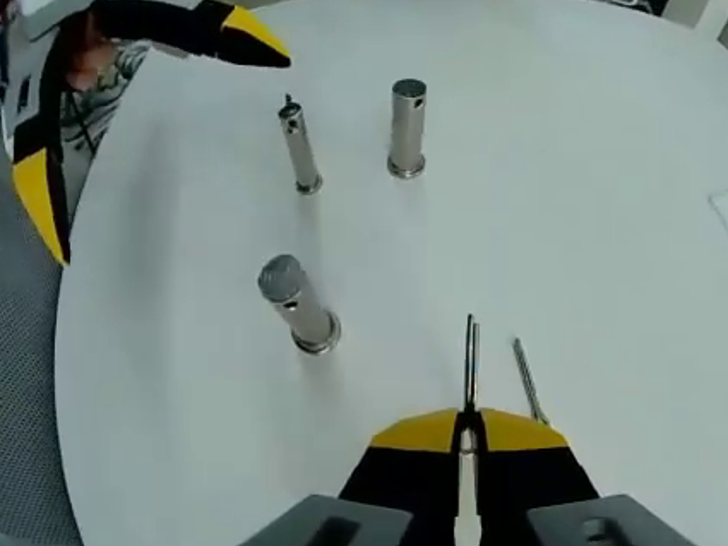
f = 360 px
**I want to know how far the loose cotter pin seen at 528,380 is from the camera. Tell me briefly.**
0.170m, roughly.

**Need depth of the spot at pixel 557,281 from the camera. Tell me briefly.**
Close to 0.195m.

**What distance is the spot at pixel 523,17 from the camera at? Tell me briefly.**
I'd estimate 0.354m.

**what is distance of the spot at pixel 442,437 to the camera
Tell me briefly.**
0.093m from the camera.

